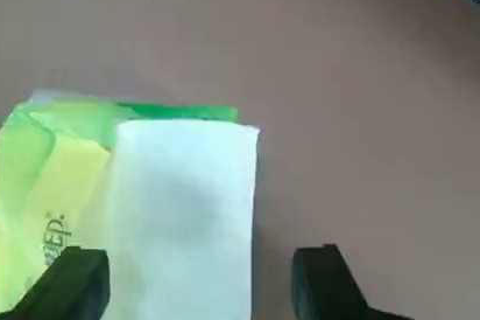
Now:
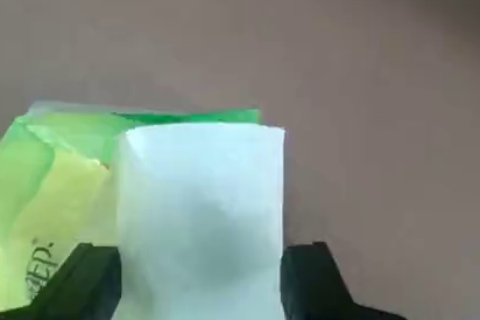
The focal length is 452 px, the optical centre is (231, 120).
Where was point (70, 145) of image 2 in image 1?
[70, 129]
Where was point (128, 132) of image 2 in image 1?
[120, 126]
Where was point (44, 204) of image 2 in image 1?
[46, 184]
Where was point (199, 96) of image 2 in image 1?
[186, 91]
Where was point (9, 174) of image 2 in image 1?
[13, 156]
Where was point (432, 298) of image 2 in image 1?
[385, 280]
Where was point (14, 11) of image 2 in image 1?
[16, 4]
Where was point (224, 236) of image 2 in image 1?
[203, 217]
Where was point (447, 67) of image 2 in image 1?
[411, 74]
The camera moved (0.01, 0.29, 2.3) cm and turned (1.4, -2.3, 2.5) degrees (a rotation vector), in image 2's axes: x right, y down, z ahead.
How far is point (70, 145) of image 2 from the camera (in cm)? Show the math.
Match in image 1: (70, 129)
Lens distortion: small
Corrected for the turn = (70, 129) rotated by (-1.4, 2.3, -2.5) degrees = (91, 146)
Disparity in x = 91 - 70 = 21 px
Pixels from centre = 91 - 231 = -140 px
Depth = (focal length * move right - pixels from centre * move ahead) / disparity = (452 * 0.01 - (-140) * 2.3) / 21 = (4.52 - (-322)) / 21 = 326.52 / 21 = 15.5 cm
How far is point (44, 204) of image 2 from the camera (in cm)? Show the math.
Match in image 1: (46, 184)
Lens distortion: small
Corrected for the turn = (46, 184) rotated by (-1.4, 2.3, -2.5) degrees = (69, 202)
Disparity in x = 69 - 44 = 25 px
Pixels from centre = 69 - 231 = -162 px
Depth = (focal length * move right - pixels from centre * move ahead) / disparity = (452 * 0.01 - (-162) * 2.3) / 25 = (4.52 - (-372.6)) / 25 = 377.12 / 25 = 15.1 cm
